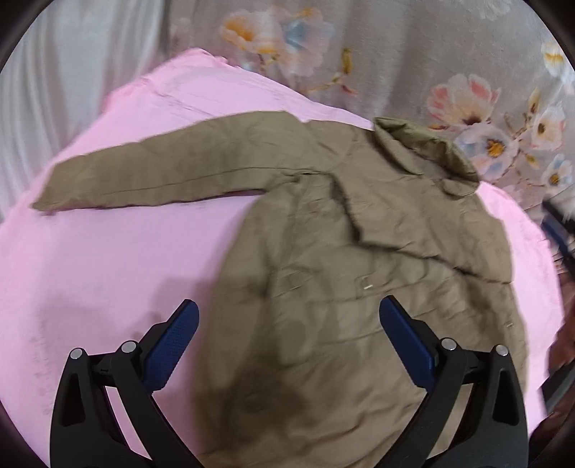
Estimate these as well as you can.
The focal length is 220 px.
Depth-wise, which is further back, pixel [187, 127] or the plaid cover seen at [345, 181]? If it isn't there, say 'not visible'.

not visible

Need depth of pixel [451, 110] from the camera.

14.8 inches

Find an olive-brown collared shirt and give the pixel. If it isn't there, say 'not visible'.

[341, 259]

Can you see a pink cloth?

yes

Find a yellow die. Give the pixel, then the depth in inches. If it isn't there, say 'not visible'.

not visible

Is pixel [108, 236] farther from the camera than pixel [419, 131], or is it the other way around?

pixel [419, 131]

